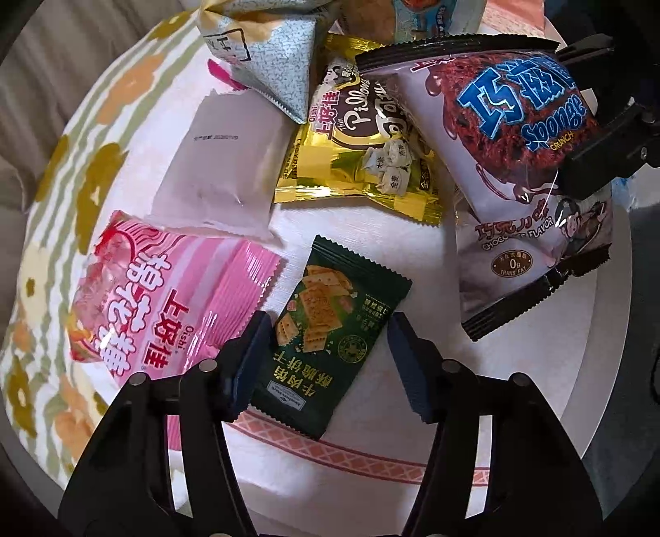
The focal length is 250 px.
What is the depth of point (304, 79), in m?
0.104
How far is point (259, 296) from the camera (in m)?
0.124
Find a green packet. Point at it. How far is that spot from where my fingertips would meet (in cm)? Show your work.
Where the fingertips would meet: pixel (329, 320), depth: about 13.1 cm
Green packet: pixel (330, 351), depth: about 11.7 cm
Ahead = object depth - fingertip depth = 11.7 - 13.1 = -1.4 cm
Right of the fingertips: about 0.0 cm
Down from the fingertips: about 1.3 cm
Total distance = sqrt(ahead^2 + right^2 + down^2) = sqrt((-1.4)^2 + 0.0^2 + 1.3^2) = 1.9 cm
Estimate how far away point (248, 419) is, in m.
0.122
